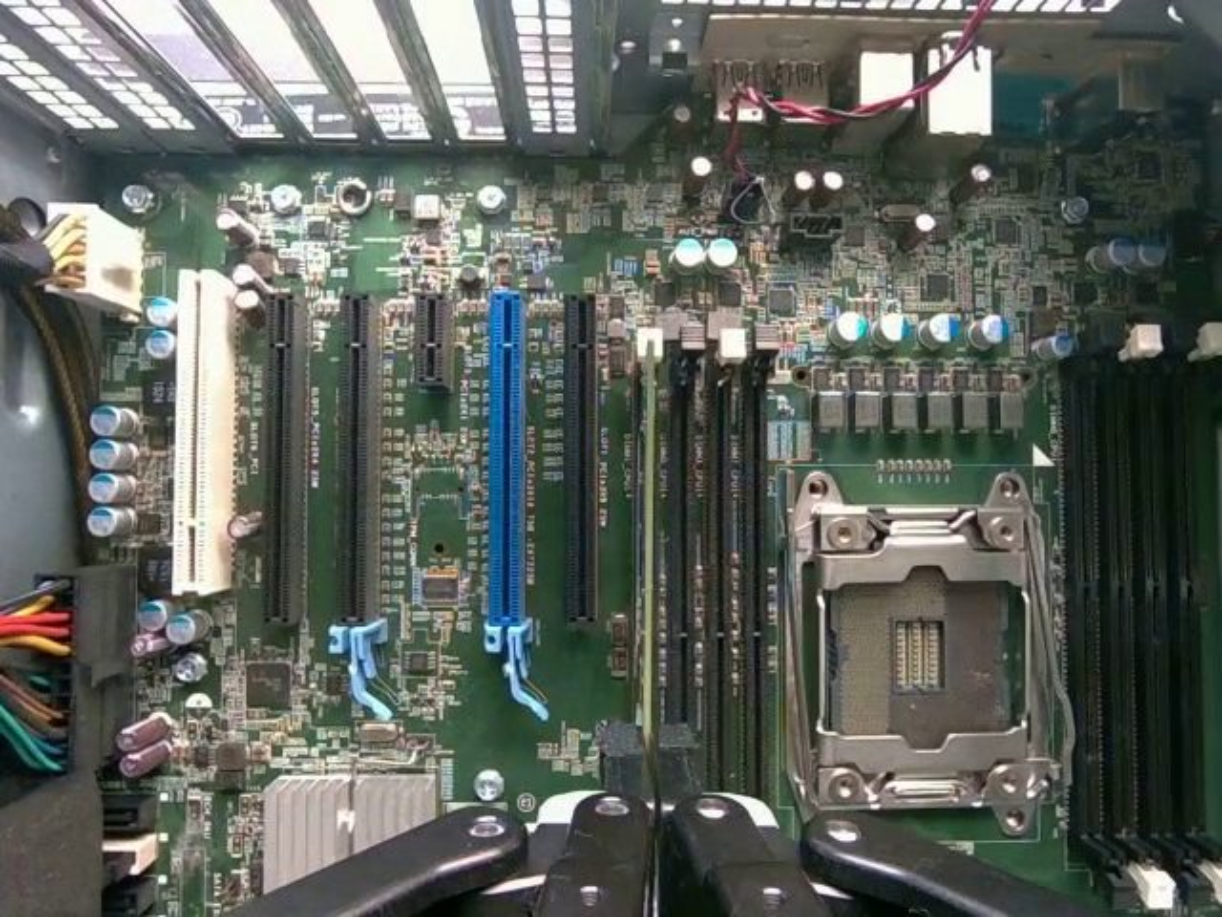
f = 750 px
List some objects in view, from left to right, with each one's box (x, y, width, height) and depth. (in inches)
1. multicolored wire bundle: [36, 214, 50, 74]; 7.3 in
2. white power connector: [48, 203, 95, 116]; 7.9 in
3. green computer motherboard: [107, 136, 1102, 781]; 8.4 in
4. white expansion slot: [172, 269, 65, 327]; 8.0 in
5. black expansion slot: [262, 294, 49, 331]; 8.0 in
6. black expansion slot: [336, 296, 46, 325]; 8.2 in
7. black expansion slot: [412, 292, 42, 100]; 8.2 in
8. blue expansion slot: [485, 290, 63, 430]; 8.0 in
9. black expansion slot: [563, 296, 37, 329]; 8.4 in
10. black memory slot: [664, 344, 31, 380]; 8.4 in
11. black expansion slot: [703, 355, 44, 436]; 8.4 in
12. black memory slot: [739, 355, 30, 444]; 8.2 in
13. black memory slot: [1060, 365, 44, 472]; 8.6 in
14. black memory slot: [1096, 373, 44, 464]; 8.6 in
15. black memory slot: [1119, 365, 57, 472]; 8.6 in

